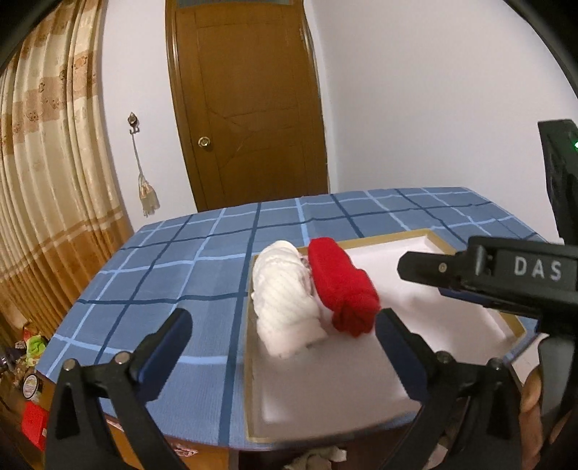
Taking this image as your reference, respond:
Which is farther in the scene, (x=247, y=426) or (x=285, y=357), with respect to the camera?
(x=285, y=357)

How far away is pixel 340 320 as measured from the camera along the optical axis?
202 millimetres

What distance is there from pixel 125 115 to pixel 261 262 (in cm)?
126.2

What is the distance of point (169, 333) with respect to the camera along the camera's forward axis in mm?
80

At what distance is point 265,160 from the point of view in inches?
50.26

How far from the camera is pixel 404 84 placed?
66.4 cm

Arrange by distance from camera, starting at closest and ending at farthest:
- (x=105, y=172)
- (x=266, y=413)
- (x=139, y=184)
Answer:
(x=266, y=413) → (x=105, y=172) → (x=139, y=184)

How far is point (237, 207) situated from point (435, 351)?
571 millimetres

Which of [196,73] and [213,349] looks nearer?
[213,349]

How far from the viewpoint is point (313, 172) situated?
1.434m

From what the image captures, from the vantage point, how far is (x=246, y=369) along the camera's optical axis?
0.174 m

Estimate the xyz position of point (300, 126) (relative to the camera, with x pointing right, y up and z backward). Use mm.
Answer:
(115, 771, -1255)

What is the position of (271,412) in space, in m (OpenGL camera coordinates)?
(-0.010, -0.146, -0.156)

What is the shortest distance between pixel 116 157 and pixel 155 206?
0.392 m

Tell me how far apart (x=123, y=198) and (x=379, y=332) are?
138.2 cm

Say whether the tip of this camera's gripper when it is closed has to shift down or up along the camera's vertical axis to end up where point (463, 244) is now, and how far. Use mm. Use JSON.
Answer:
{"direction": "up", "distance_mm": 40}

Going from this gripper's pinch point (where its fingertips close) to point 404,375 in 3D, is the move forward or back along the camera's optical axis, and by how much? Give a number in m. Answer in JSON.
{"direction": "back", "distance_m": 0.061}

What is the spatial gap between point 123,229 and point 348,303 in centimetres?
128.6

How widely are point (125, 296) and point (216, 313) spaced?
205 millimetres

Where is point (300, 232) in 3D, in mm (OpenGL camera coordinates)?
(34, 29, -435)

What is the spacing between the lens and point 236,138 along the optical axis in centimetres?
115.3

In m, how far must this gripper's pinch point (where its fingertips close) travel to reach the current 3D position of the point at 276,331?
0.072

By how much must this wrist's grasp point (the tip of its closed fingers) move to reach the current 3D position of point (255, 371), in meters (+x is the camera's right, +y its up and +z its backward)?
(-0.026, -0.086, -0.060)

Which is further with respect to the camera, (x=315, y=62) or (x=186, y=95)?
(x=315, y=62)

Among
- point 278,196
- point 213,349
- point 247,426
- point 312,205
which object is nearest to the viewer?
point 247,426

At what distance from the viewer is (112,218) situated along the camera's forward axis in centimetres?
94.4

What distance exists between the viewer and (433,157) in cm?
70.5
